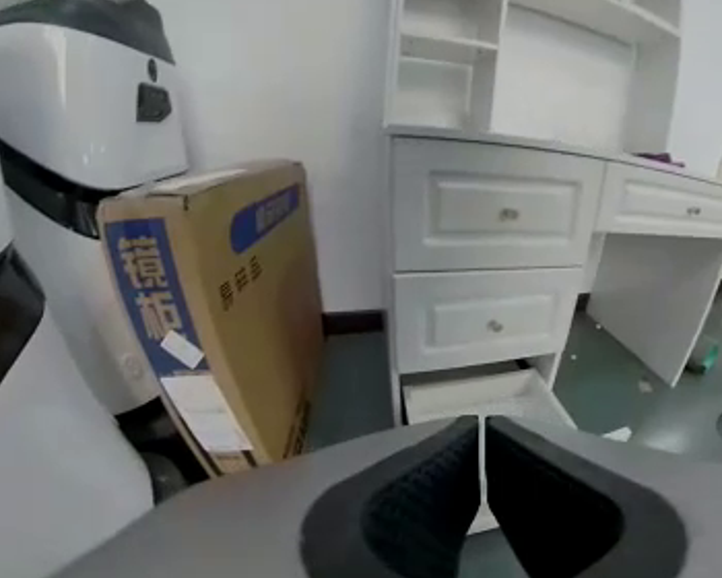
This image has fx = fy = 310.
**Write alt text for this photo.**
Gripper view of white furniture and a large cardboard box against a pale wall.

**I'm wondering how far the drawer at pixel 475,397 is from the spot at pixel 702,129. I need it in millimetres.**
about 1689 millimeters

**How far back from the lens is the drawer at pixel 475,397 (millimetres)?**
about 710 millimeters

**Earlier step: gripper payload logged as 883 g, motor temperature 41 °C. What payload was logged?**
The logged payload was 883 g.

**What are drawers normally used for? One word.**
Storage

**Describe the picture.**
A gripper's dark fingers are in front of a white desk unit with its bottom drawer open, beside a tall cardboard box and white machine-like objects.

